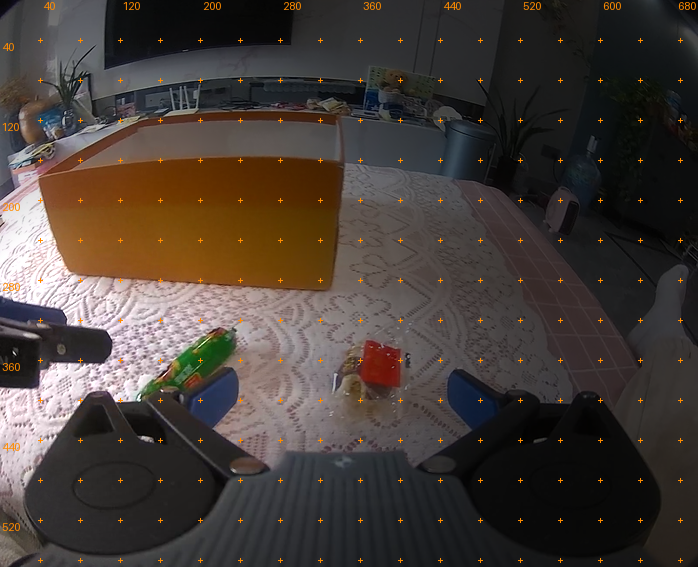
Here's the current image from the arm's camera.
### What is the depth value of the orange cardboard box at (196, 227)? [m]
0.237 meters

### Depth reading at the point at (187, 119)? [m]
0.357 meters

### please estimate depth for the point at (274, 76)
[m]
1.549 meters

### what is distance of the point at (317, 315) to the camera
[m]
0.265 meters

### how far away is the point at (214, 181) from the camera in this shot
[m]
0.213 meters

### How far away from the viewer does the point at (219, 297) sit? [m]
0.266 meters

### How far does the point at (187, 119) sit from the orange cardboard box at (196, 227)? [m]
0.240 meters

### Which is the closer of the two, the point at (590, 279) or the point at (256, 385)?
the point at (256, 385)

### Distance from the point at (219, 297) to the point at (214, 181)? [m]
0.101 meters

